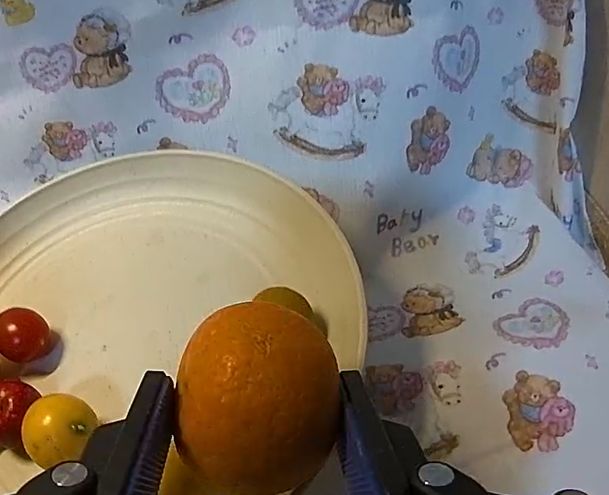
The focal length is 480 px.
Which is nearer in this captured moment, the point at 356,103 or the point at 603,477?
the point at 603,477

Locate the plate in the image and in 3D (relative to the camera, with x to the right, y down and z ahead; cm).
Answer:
(160, 233), at (-6.6, -0.6, 21.4)

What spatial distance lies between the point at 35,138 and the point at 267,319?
178 millimetres

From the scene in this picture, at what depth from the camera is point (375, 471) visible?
8.3cm

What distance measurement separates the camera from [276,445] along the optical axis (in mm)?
96

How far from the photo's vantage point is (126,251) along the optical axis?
8.27 inches

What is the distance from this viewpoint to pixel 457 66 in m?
0.21

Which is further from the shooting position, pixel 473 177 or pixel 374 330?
pixel 473 177

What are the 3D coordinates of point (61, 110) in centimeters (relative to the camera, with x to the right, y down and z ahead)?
(-11.8, -6.9, 20.6)

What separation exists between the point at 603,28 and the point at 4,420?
0.30 metres

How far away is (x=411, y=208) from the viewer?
239mm

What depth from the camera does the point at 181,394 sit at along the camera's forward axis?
0.11m

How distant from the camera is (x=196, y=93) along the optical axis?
0.22 metres

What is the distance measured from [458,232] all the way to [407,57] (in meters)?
0.10

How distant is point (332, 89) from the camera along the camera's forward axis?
0.21m

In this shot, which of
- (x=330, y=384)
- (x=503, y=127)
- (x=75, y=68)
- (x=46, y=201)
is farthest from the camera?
(x=503, y=127)

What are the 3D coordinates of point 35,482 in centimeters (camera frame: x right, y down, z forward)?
(-4.7, 4.2, 6.8)

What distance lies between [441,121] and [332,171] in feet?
0.20
